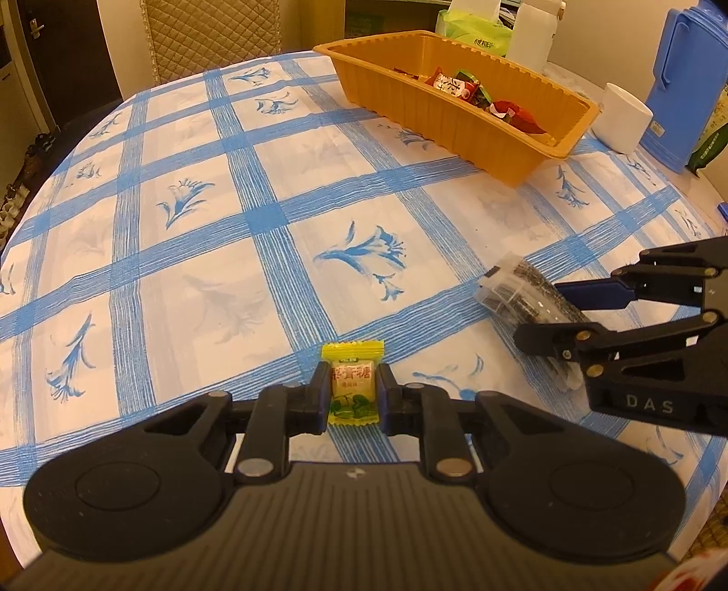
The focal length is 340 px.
Q1. what depth is the spot at pixel (242,287) at
I need it in centimeters. Answer in JSON.
A1. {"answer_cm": 20.8}

Q2. For this image, is the spot at pixel (195,42) less than 160 centimeters away from the camera? Answer in JSON.
A2. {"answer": true}

Q3. What's the depth to the spot at pixel (172,25), in centimeters? Answer in JSON.
A3. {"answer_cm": 68.1}

Q4. From where this photo was taken, how far away is the spot at pixel (334,100), in centimeters? Answer in JSON.
A4. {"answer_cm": 35.3}

Q5. please estimate depth for the spot at pixel (187,292)
I need it in centimeters. Answer in JSON.
A5. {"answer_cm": 20.4}

Q6. From the camera's point of view, which is nearer: the spot at pixel (135,333) or the spot at pixel (323,100)? Answer in JSON.
A6. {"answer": "spot at pixel (135,333)"}

Q7. Say how far the spot at pixel (187,292) is from the spot at pixel (172,25). I need it in centimeters. Answer in JSON.
A7. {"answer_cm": 103.2}

